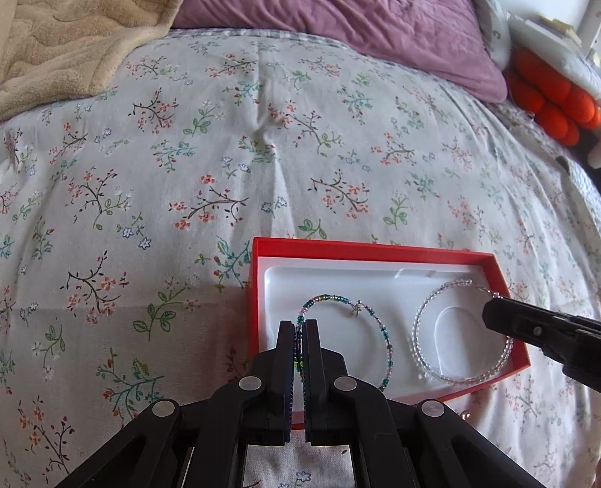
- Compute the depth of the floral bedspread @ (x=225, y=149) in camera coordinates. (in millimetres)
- 243 millimetres
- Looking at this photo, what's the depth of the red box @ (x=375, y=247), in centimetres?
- 15.6 centimetres
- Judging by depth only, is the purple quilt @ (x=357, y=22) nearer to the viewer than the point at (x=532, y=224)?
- nope
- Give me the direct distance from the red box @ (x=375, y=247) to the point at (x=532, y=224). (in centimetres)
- 36.2 centimetres
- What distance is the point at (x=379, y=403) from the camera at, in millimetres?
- 66 millimetres
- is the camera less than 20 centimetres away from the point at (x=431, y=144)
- nope
